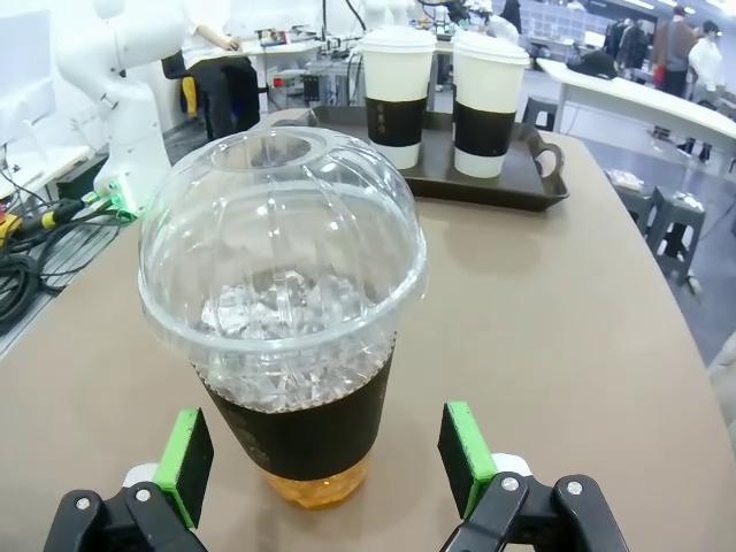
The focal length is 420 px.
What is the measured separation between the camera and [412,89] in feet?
1.43

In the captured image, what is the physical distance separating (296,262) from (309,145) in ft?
0.12

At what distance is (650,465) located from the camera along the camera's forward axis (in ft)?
0.67

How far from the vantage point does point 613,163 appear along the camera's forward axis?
3.07 m

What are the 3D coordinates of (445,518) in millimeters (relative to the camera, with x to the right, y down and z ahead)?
(40, 121, 192)

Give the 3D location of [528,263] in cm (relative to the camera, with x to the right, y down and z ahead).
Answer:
(14.9, -2.1, 36.9)

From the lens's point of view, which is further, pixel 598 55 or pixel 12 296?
pixel 598 55

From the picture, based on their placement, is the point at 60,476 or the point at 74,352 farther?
the point at 74,352

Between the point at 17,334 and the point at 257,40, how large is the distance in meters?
2.00

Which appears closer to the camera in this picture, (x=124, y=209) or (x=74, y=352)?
(x=74, y=352)

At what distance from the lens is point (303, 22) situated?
1990 mm

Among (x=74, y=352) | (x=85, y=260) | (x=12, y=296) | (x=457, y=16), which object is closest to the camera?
(x=74, y=352)

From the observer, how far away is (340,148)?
11.1 cm

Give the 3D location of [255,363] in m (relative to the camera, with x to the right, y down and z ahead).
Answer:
(-0.027, 0.019, 0.098)

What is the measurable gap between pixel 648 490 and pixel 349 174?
246 mm

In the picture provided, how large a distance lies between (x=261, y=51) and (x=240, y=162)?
220.0 cm

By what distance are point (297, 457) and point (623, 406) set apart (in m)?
0.23

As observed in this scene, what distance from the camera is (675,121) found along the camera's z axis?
1.33 metres

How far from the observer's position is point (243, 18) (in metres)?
1.79

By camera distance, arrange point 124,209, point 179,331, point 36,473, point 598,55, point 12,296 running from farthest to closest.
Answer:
point 598,55 → point 124,209 → point 12,296 → point 36,473 → point 179,331

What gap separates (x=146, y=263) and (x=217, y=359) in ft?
0.12

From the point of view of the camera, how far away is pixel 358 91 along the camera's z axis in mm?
2147

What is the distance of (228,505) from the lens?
0.638 feet
